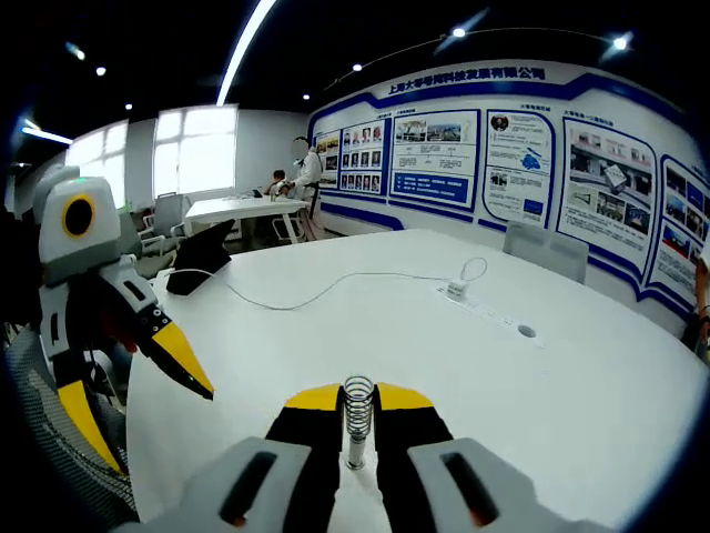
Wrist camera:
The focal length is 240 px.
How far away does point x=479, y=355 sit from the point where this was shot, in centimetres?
around 29.4 cm
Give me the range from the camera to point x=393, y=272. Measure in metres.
around 0.574 m
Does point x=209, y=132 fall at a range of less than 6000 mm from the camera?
yes
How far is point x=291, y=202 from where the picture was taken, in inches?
around 83.0 in
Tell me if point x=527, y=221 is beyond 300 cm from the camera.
no
